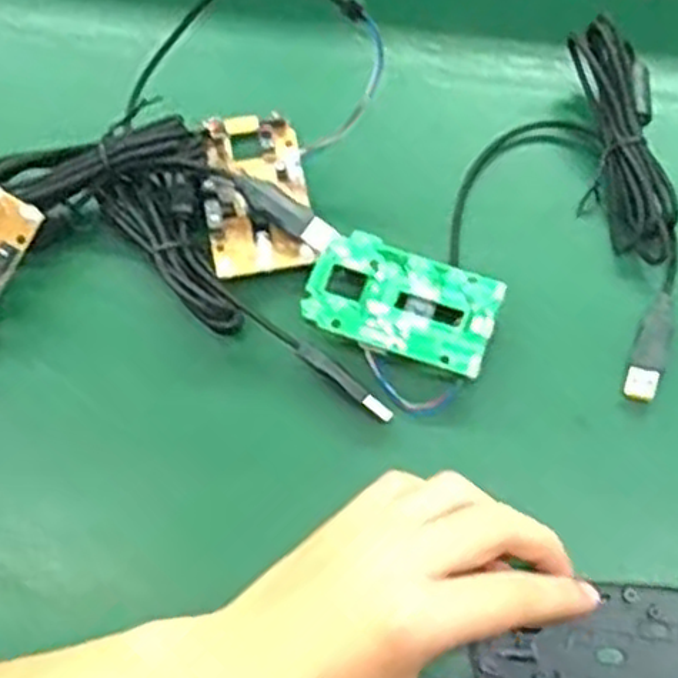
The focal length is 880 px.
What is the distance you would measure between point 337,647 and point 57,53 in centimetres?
32.6

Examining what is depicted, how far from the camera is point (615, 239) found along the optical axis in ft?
1.274

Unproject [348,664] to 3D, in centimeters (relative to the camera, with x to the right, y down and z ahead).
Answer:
(0.3, 10.8, 28.1)

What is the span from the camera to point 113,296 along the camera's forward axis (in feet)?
1.341

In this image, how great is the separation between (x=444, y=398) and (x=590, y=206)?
0.369ft

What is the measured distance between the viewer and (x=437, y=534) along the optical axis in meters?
0.306

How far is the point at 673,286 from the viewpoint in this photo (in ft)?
1.242

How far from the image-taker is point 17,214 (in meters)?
0.400

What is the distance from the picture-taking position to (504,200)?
405mm

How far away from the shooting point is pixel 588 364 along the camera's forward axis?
1.213ft

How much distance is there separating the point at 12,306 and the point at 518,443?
0.230m

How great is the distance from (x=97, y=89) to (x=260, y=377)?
0.572ft

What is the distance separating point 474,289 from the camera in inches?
14.69

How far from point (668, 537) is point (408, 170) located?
0.651 ft

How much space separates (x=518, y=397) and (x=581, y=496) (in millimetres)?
50

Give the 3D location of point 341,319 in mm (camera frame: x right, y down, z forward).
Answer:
(2, -7, 372)

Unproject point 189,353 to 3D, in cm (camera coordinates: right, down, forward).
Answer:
(-6.4, 0.8, 39.7)

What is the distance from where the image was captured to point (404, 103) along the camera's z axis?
417 mm
